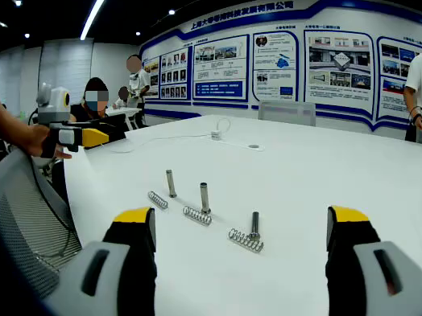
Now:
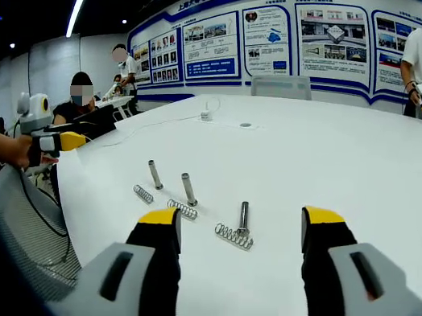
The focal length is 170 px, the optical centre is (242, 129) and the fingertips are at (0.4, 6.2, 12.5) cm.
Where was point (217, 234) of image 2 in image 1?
[231, 238]
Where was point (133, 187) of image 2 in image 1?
[147, 193]
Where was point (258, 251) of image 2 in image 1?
[269, 255]
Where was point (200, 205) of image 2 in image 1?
[212, 213]
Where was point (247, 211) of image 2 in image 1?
[257, 220]
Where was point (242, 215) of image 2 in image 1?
[253, 223]
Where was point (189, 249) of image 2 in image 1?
[203, 251]
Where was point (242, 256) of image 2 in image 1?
[254, 258]
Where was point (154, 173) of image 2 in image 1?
[170, 182]
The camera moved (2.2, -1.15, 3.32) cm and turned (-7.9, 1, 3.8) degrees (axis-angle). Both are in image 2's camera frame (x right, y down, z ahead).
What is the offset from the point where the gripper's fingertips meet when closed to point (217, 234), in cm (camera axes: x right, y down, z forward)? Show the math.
Match in image 1: (231, 238)
Lens distortion: too large to triangulate
Depth by eye ≈ 19.3 cm
Right of the camera ≈ -3.2 cm
Down from the camera ≈ 13.9 cm
From the fingertips = (right, down, depth) − fingertips = (-3.2, 13.9, 19.3) − (0.4, 6.2, 12.5) = (-3.6, 7.7, 6.8) cm
If I closed now, would that point be between the fingertips? no
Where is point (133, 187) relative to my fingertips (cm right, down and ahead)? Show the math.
Match in image 1: (147, 193)
Lens distortion: too large to triangulate
Depth by eye ≈ 25.8 cm
Right of the camera ≈ -20.5 cm
Down from the camera ≈ 10.9 cm
From the fingertips = (right, down, depth) − fingertips = (-20.5, 10.9, 25.8) − (0.4, 6.2, 12.5) = (-20.9, 4.7, 13.3) cm
If I closed now, would that point be between the fingertips? no
